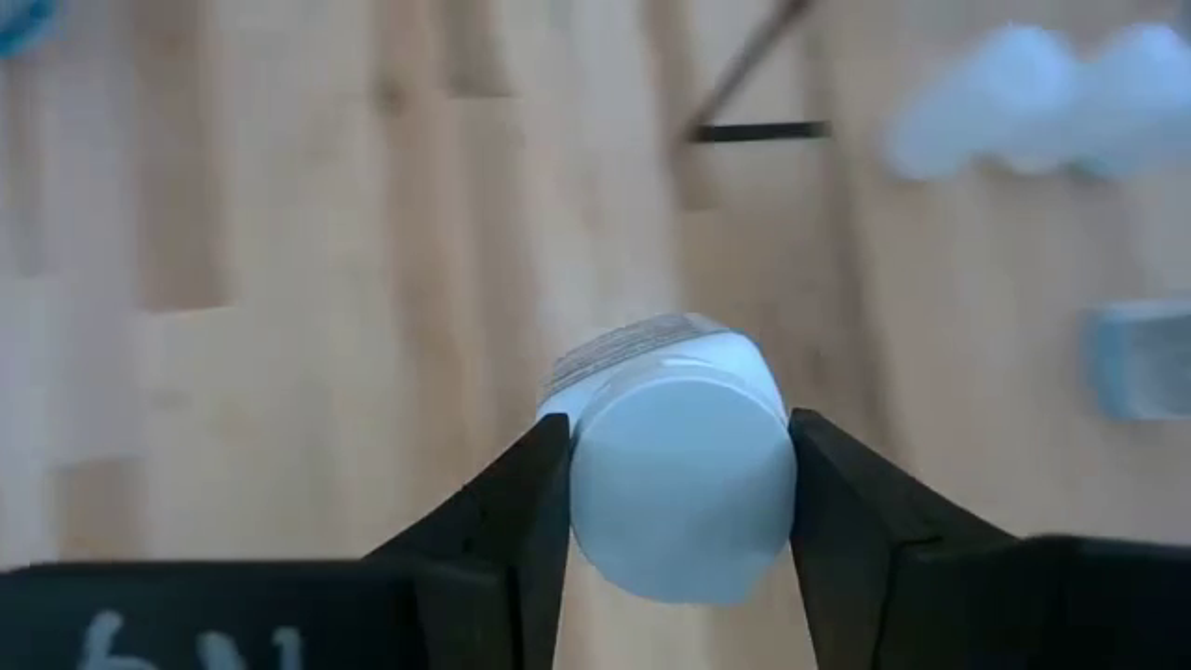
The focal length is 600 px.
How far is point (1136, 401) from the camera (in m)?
0.243
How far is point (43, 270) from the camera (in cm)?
31.3
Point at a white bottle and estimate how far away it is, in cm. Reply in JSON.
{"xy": [1007, 86], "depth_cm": 19.7}
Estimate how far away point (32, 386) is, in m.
0.305
